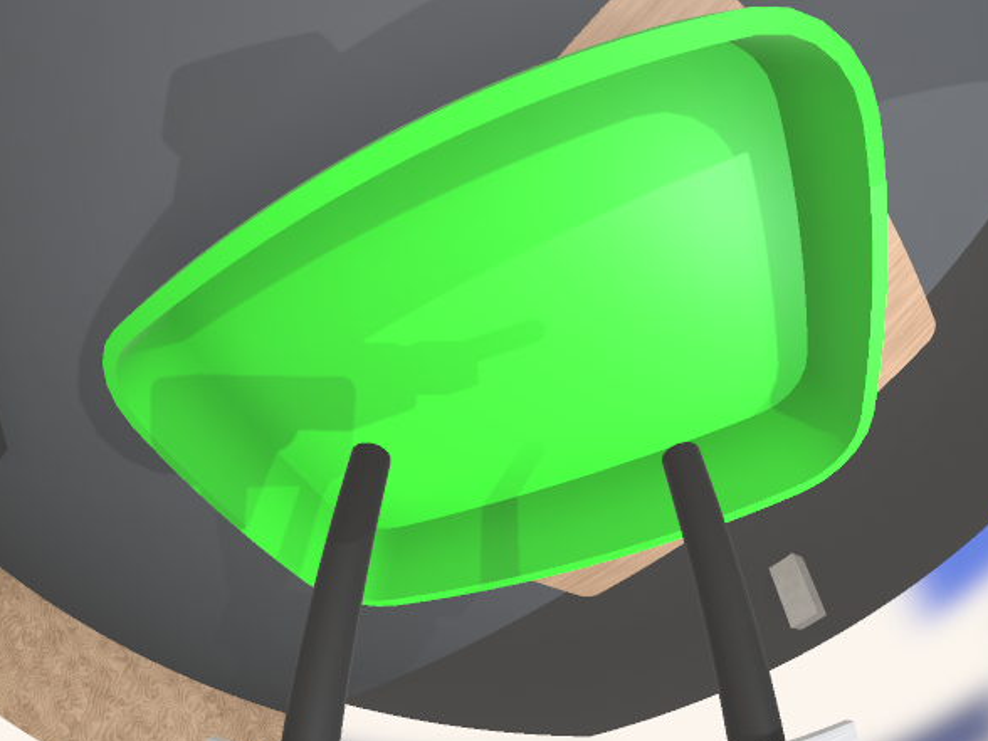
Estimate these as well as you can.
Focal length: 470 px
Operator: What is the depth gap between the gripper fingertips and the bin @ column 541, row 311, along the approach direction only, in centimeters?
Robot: 8 cm
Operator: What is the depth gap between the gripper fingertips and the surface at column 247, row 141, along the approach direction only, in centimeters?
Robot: 9 cm
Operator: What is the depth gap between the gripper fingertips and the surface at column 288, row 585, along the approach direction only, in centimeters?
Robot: 8 cm
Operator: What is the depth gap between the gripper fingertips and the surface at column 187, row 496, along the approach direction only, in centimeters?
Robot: 8 cm
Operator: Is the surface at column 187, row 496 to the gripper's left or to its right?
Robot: left
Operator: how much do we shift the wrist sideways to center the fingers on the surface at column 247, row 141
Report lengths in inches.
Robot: left 4 in
